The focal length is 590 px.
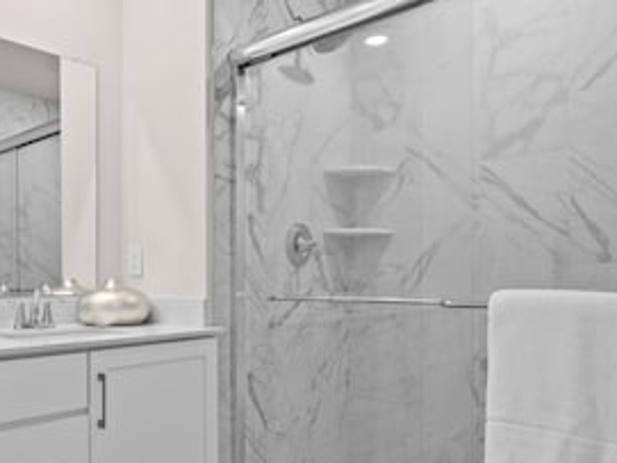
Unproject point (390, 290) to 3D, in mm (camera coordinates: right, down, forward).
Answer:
(272, 224, 2299)

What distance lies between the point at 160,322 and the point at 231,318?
0.89 feet

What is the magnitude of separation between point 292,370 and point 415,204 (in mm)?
808

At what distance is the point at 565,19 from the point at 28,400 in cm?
206

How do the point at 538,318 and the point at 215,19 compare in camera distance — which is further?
the point at 215,19

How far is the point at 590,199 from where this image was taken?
2.08 meters

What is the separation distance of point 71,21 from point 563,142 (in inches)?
72.1

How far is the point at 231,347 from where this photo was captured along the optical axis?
220cm

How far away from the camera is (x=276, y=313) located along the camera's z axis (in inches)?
93.2

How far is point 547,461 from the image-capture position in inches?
65.8

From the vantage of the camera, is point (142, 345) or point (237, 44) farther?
point (237, 44)

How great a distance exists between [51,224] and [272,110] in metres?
0.98

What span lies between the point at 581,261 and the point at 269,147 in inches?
43.9

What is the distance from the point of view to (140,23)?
93.2 inches

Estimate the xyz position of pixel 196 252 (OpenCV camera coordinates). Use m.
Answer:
(-0.43, 0.08, 2.13)

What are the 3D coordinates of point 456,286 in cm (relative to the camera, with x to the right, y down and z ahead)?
(46, 19, 211)

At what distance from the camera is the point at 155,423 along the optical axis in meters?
1.76

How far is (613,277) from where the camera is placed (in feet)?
6.36

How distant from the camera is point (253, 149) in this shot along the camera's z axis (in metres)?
2.32

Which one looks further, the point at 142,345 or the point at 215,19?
the point at 215,19

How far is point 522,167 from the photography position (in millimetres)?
2175
